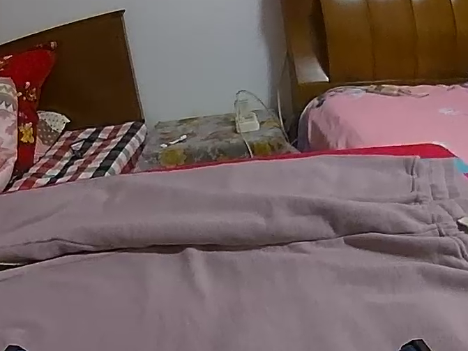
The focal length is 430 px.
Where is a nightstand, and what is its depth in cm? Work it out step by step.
Location: (197, 139)
Edge pixels: (145, 146), (282, 130)
Size in pixels = sqrt((282 - 145)^2 + (146 - 130)^2) = 138 px
Real size: about 47.5 cm
Distance = focal length * real size / size in pixels = 430 * 47.5 / 138 = 148.0 cm
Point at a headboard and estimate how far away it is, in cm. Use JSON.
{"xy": [374, 8], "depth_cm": 133.2}
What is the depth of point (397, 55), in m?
1.39
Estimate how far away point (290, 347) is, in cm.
28.3
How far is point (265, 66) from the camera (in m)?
1.62
